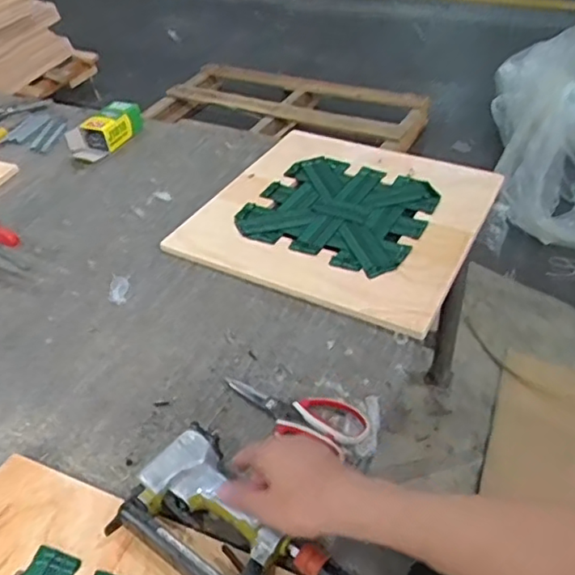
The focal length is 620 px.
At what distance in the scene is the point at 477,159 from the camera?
2059 mm

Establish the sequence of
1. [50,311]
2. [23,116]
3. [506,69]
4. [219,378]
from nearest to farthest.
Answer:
[219,378], [50,311], [23,116], [506,69]

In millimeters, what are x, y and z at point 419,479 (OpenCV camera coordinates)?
(260, 379, 1211)

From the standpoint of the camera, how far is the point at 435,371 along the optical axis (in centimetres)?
135.8

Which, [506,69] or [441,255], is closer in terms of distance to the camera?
[441,255]

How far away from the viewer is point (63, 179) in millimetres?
1154

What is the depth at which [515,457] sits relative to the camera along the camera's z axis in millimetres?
1214

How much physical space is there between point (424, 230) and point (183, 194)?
453 millimetres

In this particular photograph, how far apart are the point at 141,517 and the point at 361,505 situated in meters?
0.227

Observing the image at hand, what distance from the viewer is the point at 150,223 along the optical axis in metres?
1.045

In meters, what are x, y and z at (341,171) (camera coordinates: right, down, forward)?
(0.096, -0.206, 1.087)

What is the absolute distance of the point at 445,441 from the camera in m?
1.261

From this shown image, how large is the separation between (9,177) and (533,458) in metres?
1.153

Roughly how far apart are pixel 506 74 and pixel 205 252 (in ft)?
5.669

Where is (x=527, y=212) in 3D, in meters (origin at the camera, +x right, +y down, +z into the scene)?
(0.673, -0.211, 1.722)

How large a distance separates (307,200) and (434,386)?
0.574 meters

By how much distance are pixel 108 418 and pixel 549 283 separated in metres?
1.268

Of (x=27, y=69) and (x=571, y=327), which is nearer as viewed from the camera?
(x=571, y=327)

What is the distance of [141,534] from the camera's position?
0.597 metres

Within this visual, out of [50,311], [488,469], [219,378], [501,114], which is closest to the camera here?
[219,378]

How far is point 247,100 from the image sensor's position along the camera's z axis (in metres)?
2.371

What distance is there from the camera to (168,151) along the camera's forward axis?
3.887 ft

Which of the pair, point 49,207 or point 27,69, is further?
point 27,69
